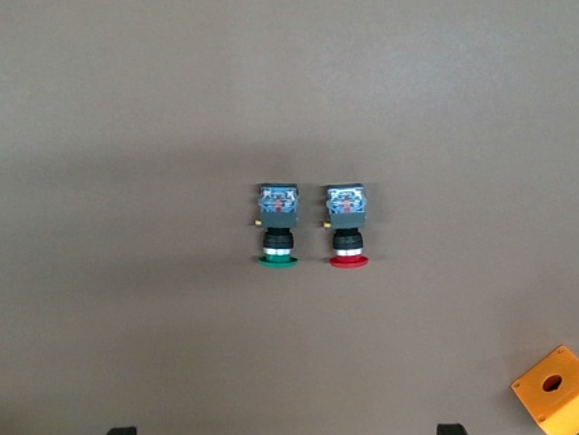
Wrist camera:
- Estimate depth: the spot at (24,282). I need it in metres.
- 0.526m
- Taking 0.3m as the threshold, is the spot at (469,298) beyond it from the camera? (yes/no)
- yes
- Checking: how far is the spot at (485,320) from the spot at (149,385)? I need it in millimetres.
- 362mm
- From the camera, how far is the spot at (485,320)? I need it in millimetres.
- 509mm
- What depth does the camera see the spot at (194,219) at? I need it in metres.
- 0.503m
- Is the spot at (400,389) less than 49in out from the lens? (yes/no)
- yes
